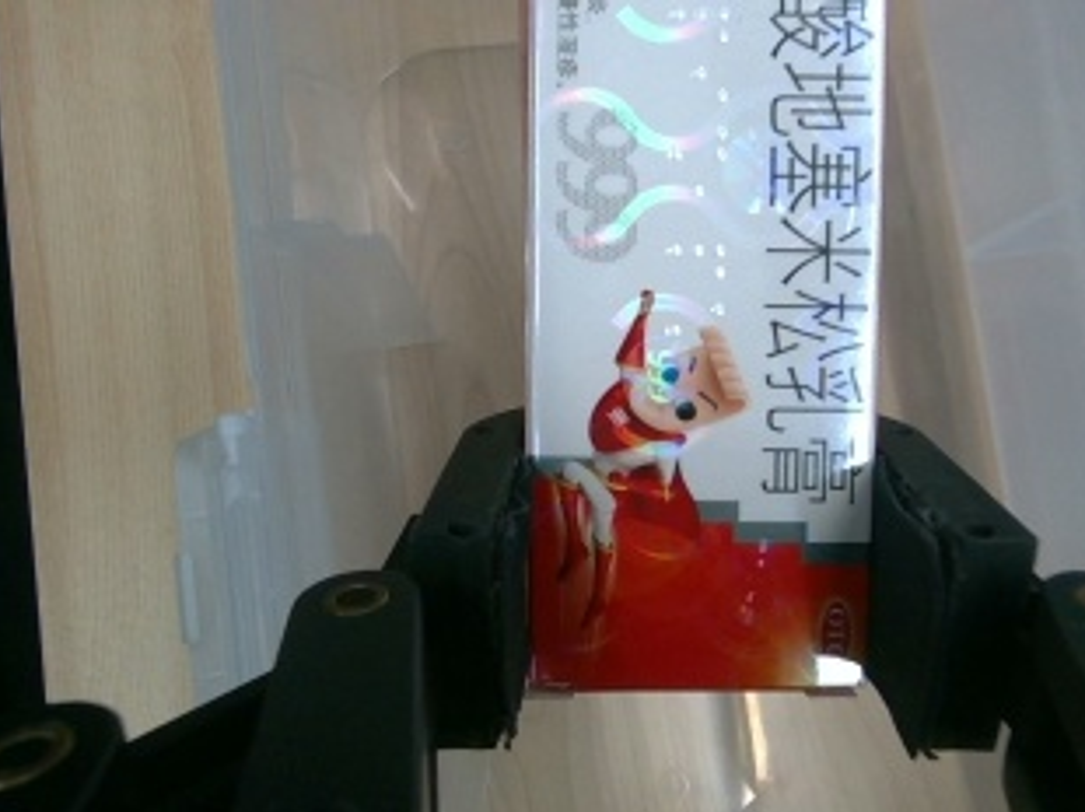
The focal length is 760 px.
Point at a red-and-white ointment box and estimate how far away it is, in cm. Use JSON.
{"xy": [705, 127], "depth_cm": 8.8}
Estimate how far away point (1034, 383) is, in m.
0.249
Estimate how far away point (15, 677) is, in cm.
21.6
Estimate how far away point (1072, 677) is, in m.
0.061
